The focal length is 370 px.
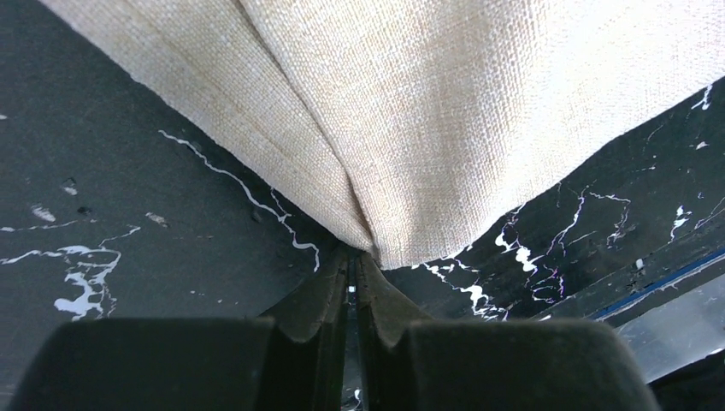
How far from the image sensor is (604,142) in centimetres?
11.6

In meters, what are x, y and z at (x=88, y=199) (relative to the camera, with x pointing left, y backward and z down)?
(0.076, -0.104, -0.003)

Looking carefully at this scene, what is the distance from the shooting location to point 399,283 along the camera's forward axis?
181 millimetres

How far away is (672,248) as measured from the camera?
25.5 centimetres

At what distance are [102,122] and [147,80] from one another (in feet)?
0.080

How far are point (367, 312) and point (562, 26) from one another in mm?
80

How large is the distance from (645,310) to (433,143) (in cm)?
34.6

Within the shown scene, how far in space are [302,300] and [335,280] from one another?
18 millimetres

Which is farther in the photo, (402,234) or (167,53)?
(402,234)

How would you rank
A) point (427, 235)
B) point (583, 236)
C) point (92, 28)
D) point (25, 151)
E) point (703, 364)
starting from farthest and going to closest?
point (703, 364) → point (583, 236) → point (427, 235) → point (25, 151) → point (92, 28)

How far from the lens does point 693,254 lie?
274 millimetres

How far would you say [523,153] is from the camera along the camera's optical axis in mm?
106

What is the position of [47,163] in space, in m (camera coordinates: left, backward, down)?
(0.080, -0.094, -0.012)

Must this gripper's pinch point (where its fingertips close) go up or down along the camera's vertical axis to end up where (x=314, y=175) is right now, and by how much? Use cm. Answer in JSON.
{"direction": "up", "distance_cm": 2.7}

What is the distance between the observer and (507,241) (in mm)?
183

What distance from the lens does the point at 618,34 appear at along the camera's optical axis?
9.5 centimetres

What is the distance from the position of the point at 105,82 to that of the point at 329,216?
0.069 metres

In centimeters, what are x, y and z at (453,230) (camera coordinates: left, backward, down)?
(-3.2, -12.3, 0.7)

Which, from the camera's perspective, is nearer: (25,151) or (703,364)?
(25,151)

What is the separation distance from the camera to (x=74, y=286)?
0.123m

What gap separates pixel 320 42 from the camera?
8.5cm

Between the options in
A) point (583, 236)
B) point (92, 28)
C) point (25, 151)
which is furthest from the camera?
point (583, 236)

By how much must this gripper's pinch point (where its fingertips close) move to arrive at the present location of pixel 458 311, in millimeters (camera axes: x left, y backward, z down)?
(-64, -72, 43)

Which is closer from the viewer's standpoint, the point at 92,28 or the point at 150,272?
the point at 92,28

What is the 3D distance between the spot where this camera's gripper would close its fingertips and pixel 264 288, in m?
0.039

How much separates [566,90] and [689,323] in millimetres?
486

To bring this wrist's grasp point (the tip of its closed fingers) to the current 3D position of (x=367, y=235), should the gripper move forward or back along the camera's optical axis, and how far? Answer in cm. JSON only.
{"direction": "back", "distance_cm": 1.9}
